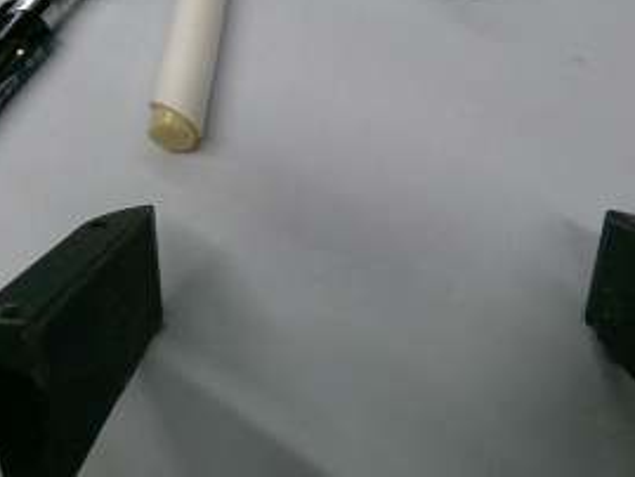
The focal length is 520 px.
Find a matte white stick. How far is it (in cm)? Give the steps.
Pixel: (185, 69)
Endpoints: (171, 24), (220, 33)
Size in the image = sqrt((220 - 171)**2 + (33 - 24)**2) = 50 px
Real size ~ 1.1 cm
Distance = focal length * real size / size in the image = 520 * 1.1 / 50 = 11.4 cm
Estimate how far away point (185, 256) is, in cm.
10.6
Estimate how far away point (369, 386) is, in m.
0.094
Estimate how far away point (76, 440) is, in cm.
6.3
